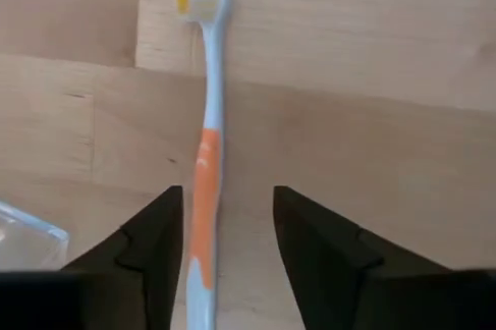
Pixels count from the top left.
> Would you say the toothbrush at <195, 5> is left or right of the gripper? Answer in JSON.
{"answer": "left"}
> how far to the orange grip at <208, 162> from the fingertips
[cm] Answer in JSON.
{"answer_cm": 1.9}
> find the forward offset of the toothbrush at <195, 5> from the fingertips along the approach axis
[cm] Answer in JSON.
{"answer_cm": 2.3}
